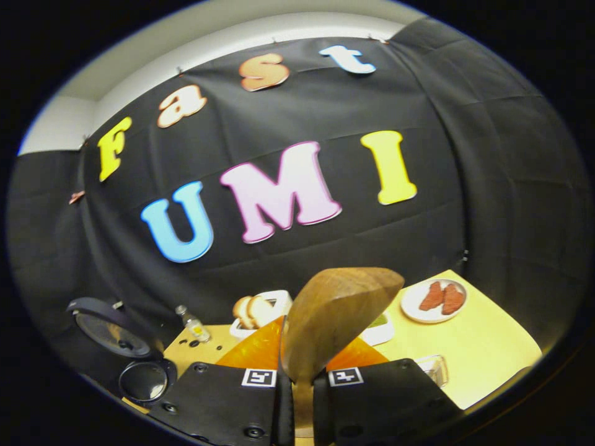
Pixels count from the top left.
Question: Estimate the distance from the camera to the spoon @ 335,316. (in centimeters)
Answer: 5.9 centimetres

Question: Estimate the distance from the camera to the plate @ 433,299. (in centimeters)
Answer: 44.9 centimetres

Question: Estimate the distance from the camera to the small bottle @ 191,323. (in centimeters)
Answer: 54.3 centimetres

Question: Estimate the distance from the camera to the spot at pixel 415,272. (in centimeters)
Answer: 73.2 centimetres

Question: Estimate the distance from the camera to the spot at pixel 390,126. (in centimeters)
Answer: 64.2 centimetres

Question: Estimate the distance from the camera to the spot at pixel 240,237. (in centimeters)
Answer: 69.4 centimetres

